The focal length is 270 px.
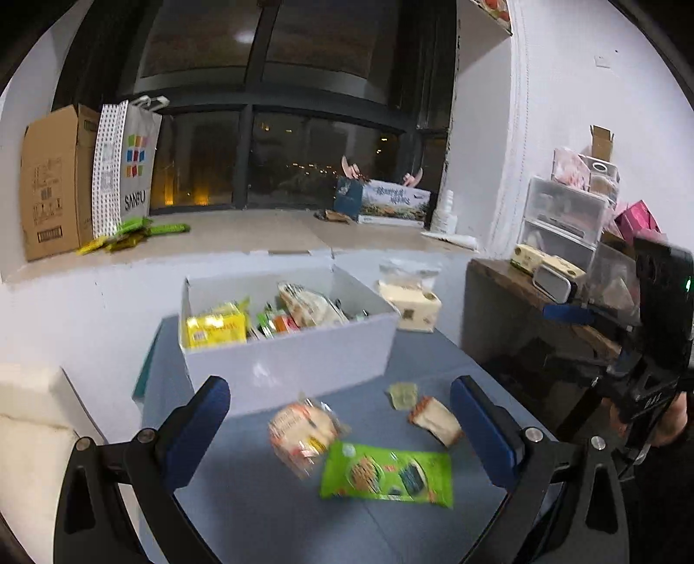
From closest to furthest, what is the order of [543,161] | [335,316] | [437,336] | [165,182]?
[335,316] < [437,336] < [543,161] < [165,182]

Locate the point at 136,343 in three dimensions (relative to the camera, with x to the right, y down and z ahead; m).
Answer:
(-0.467, 0.099, 0.470)

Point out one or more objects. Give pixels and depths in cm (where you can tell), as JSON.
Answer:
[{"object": "open white box", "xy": [286, 360], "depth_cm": 30.2}, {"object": "small tan wrapped snack", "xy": [435, 421], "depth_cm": 32.2}, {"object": "shopping bag", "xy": [126, 169]}, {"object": "yellow packet", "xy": [216, 331], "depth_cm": 33.6}, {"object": "clear wrapped round cracker pack", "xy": [302, 432]}, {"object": "small pale green sachet", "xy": [404, 395], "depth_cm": 35.3}]

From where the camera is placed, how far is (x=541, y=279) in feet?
1.934

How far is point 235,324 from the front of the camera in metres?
0.350

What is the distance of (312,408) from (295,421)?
33 millimetres

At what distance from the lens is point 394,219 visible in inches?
37.41

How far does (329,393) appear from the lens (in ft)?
1.217

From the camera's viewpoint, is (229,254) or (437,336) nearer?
(229,254)

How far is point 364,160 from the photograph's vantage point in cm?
105.0

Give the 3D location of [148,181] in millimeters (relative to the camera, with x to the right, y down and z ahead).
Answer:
(-702, -433, 707)

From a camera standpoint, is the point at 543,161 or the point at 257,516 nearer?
the point at 257,516

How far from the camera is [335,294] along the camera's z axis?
0.527 meters

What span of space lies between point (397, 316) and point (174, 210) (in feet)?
3.065

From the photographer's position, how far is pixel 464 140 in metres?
0.777

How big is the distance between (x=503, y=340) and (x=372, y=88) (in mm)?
1350

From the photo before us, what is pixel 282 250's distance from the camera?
0.536 m

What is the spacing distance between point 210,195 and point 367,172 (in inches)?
26.38
